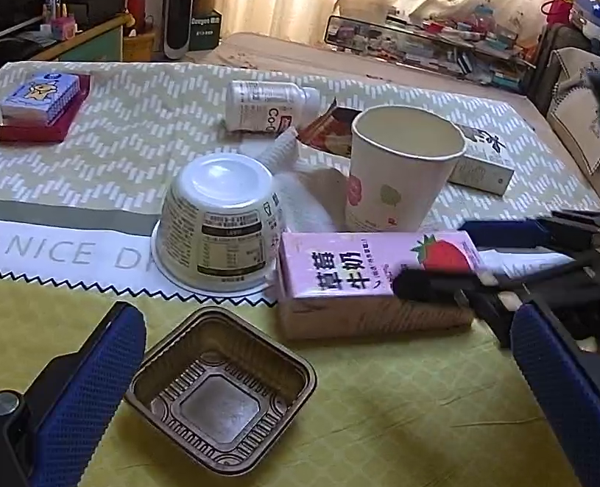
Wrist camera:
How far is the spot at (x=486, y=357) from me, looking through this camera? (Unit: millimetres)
248 mm.
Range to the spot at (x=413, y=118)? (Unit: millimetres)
Roughly 290 mm.
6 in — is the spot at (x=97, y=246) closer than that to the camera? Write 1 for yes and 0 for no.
0
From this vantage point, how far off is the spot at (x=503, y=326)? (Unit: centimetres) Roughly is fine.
About 14 cm from the camera.
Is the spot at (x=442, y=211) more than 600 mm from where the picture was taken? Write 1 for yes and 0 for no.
0
